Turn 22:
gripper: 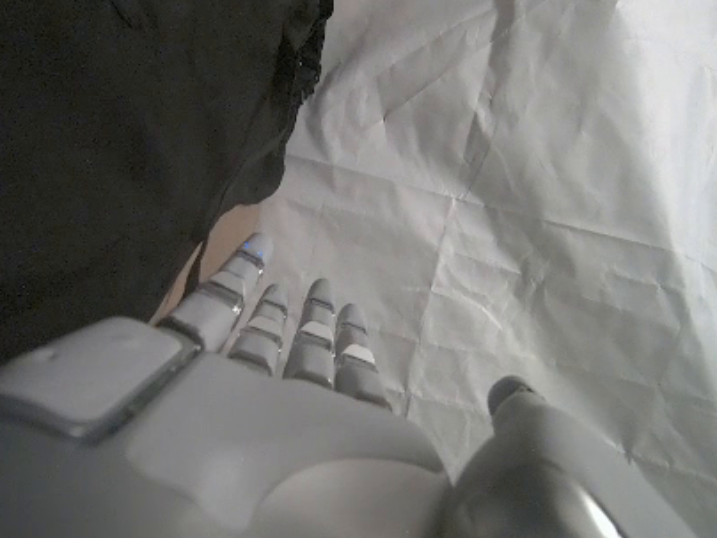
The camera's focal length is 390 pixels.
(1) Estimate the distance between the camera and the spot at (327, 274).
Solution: 52cm
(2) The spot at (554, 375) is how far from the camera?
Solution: 53cm
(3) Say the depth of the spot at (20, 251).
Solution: 13cm
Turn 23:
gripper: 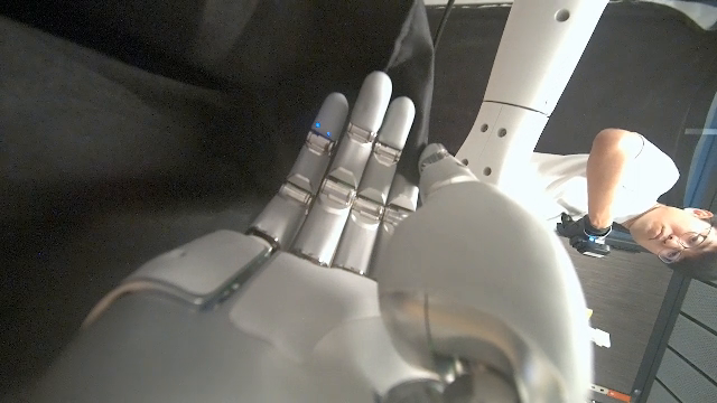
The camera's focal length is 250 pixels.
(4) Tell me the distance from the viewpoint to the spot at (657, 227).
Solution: 91cm
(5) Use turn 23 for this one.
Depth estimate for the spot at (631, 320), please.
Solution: 145cm
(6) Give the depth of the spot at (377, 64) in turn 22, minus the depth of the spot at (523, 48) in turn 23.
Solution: 31cm
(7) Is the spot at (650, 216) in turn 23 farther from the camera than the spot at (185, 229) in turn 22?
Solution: Yes
